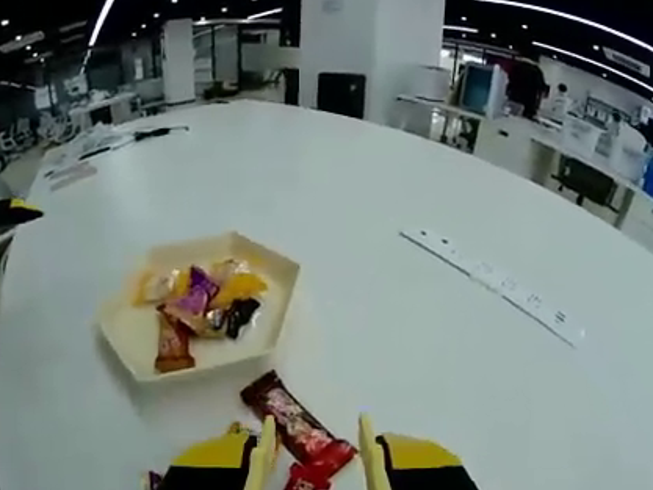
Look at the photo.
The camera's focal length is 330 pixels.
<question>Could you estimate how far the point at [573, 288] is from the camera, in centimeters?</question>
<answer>39.6</answer>
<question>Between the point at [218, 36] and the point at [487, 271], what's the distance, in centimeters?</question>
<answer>701.9</answer>
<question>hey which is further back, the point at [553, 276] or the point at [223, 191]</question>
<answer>point at [223, 191]</answer>
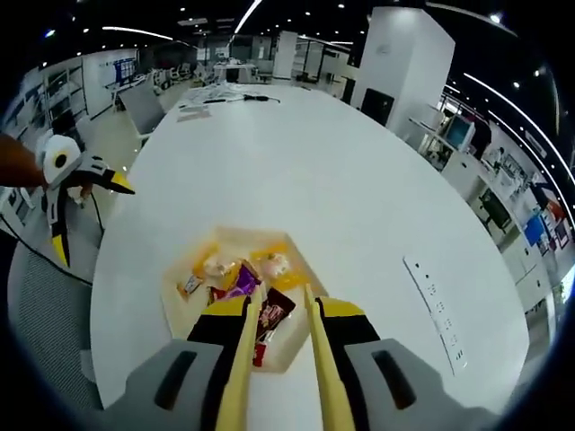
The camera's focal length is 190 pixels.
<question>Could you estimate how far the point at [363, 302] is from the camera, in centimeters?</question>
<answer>25.3</answer>
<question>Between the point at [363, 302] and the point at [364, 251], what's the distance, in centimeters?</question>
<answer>9.7</answer>
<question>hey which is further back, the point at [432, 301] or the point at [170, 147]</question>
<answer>point at [170, 147]</answer>
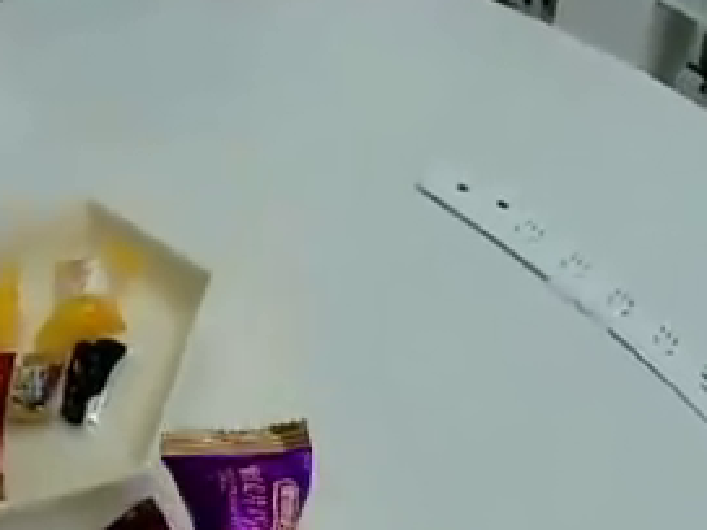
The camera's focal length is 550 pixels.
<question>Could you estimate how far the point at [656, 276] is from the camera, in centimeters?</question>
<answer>38.6</answer>
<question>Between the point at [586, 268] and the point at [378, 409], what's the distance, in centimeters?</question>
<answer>20.2</answer>
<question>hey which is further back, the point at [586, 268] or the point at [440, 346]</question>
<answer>point at [586, 268]</answer>
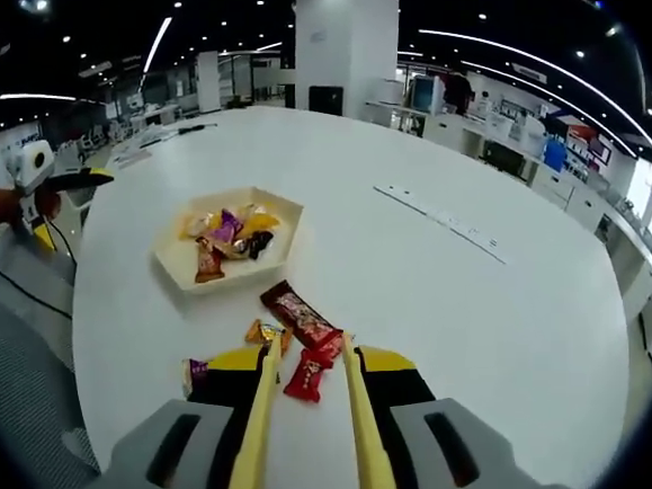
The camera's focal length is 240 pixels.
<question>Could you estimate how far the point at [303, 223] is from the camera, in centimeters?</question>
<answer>35.8</answer>
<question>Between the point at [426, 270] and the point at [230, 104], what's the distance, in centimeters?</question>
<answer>685.4</answer>
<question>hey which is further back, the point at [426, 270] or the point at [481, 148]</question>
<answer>point at [481, 148]</answer>
